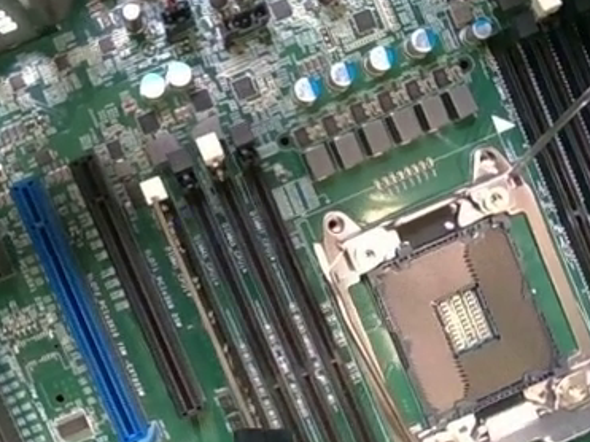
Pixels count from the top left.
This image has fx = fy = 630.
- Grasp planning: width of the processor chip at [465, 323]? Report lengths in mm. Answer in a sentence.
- To fit around the processor chip at [465, 323], the fingers should spread 49mm.
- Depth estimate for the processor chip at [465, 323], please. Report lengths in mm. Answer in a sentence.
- Along the camera's viewing axis, the processor chip at [465, 323] is 214mm out.
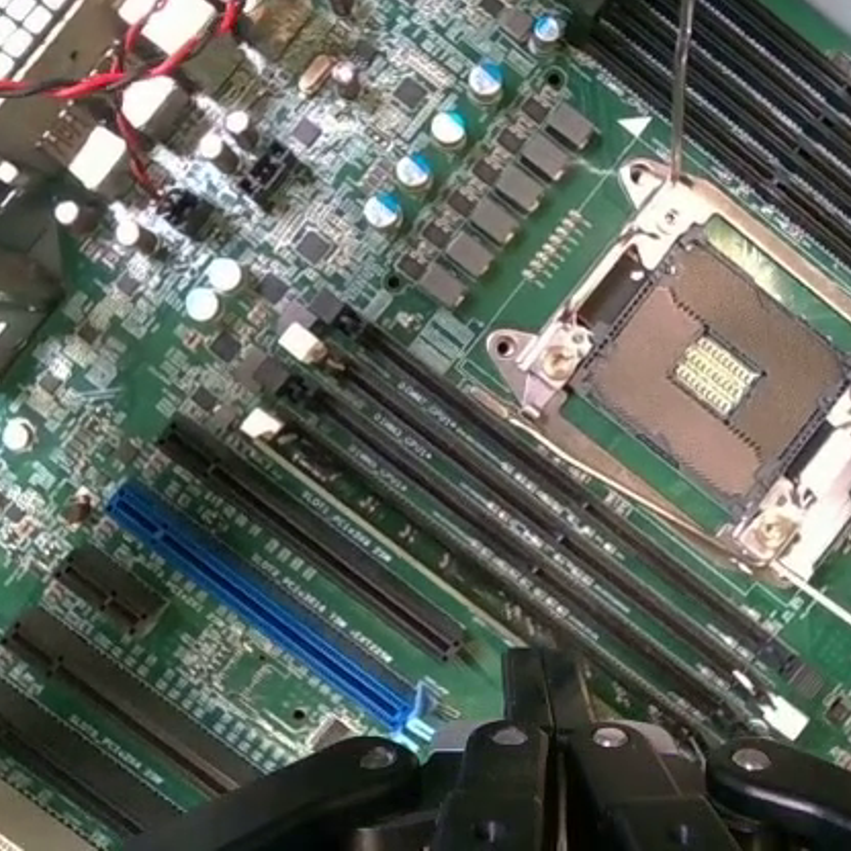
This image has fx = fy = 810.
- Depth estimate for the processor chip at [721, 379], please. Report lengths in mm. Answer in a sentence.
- Along the camera's viewing axis, the processor chip at [721, 379] is 211mm out.
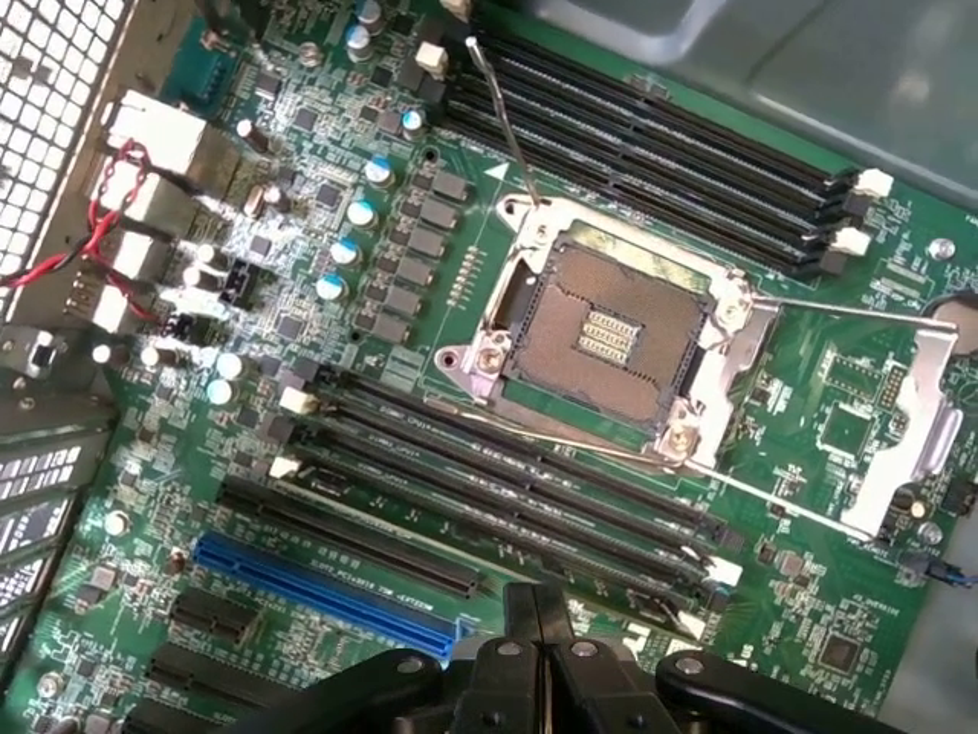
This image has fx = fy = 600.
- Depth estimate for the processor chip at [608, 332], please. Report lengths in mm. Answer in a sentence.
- Along the camera's viewing axis, the processor chip at [608, 332] is 210mm out.
